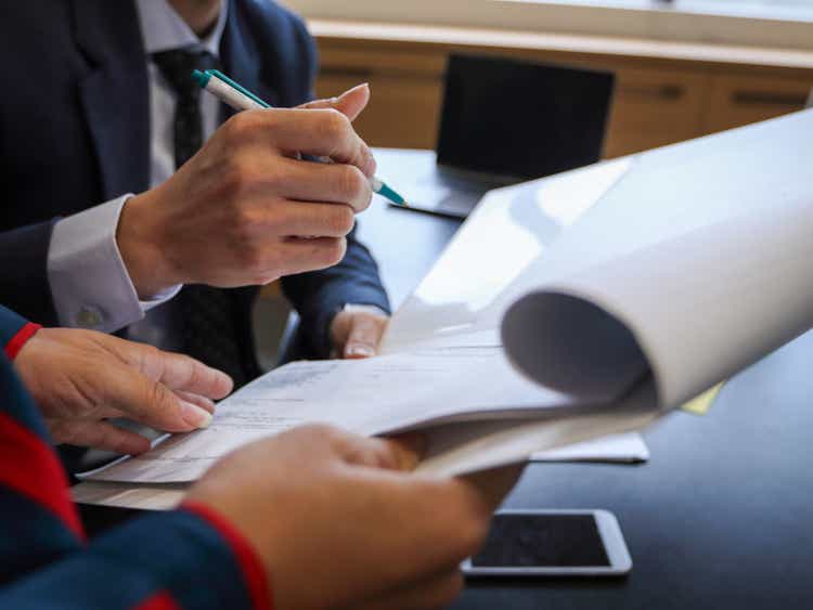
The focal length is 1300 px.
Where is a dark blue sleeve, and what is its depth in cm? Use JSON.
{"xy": [340, 276], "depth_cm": 98.6}
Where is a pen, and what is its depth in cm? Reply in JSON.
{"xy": [255, 103], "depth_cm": 77.2}
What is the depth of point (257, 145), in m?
0.712
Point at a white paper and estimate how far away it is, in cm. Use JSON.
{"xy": [348, 406], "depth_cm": 65.3}
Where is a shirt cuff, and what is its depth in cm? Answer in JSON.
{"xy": [94, 272], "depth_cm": 79.9}
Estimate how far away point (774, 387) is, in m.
0.856
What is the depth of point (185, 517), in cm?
50.7
